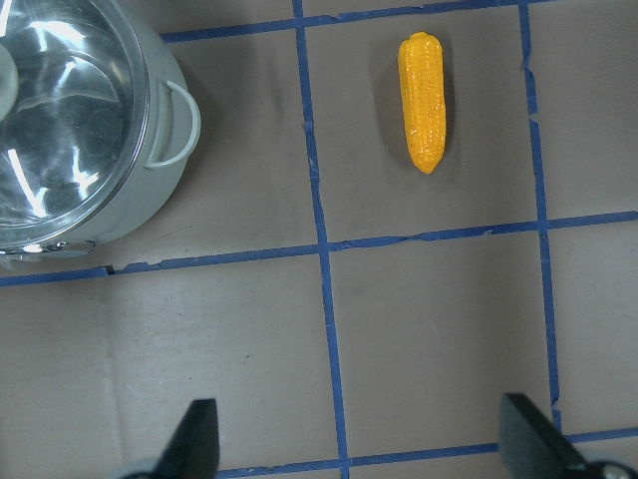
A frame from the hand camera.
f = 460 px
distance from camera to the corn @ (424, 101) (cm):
45.6
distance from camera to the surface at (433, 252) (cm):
49.7
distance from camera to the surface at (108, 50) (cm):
42.4
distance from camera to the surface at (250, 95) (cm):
48.9
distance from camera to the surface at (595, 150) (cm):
49.1
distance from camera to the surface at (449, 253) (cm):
49.7
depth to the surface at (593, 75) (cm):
48.7
